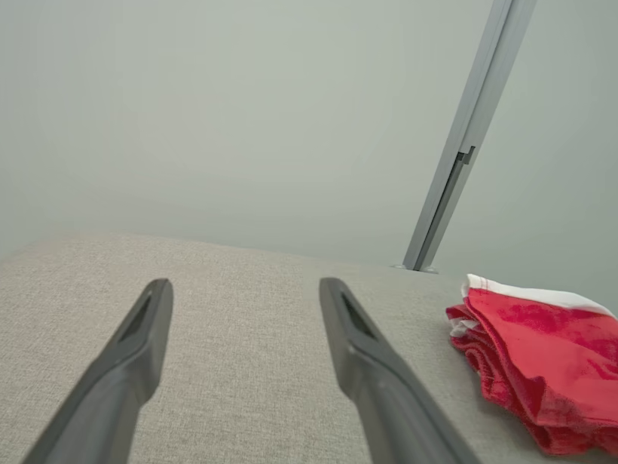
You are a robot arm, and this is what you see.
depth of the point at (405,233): 31.7 inches
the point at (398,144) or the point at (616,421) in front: the point at (616,421)
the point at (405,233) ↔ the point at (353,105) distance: 11.1 inches
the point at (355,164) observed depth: 29.0 inches
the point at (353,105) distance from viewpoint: 27.3 inches
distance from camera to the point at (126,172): 27.6 inches
